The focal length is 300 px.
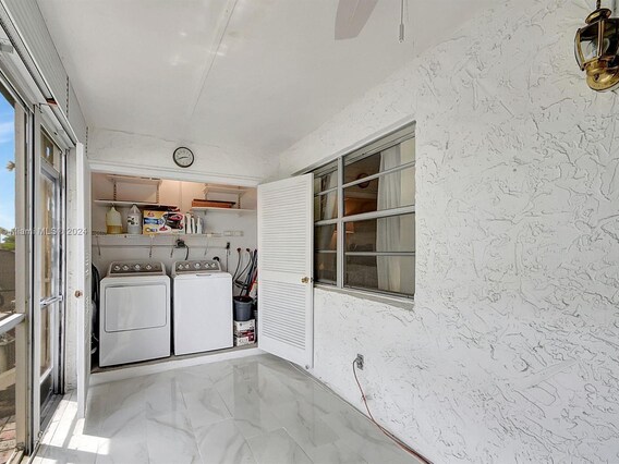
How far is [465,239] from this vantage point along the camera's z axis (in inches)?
62.2

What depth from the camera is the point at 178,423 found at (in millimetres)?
2113

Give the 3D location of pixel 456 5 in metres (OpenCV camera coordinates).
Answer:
(0.70, -1.09, 1.46)

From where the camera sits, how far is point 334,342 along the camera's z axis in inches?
104

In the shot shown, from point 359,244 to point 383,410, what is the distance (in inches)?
48.3

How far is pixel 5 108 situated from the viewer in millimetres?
1474

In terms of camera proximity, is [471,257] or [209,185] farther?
[209,185]

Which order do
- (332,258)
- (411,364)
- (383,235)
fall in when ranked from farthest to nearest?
(332,258)
(383,235)
(411,364)

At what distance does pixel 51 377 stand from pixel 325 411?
7.61 ft

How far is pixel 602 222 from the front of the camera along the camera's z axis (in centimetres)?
111

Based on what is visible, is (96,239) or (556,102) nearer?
(556,102)

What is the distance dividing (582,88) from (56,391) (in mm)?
3942

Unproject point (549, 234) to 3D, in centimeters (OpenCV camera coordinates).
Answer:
(97, 1, 125)

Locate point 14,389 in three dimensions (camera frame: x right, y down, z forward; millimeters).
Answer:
(-1671, 891, 1595)

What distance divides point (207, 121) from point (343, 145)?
1270mm

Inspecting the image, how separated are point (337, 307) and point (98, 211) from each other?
3077 mm

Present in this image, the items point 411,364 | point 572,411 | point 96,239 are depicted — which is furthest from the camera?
point 96,239

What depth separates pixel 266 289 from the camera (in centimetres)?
335

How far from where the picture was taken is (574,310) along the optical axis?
1.18 meters

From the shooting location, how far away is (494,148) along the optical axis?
145 cm

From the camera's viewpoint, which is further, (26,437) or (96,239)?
(96,239)

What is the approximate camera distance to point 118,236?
11.6ft

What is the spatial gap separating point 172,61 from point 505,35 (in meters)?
1.80
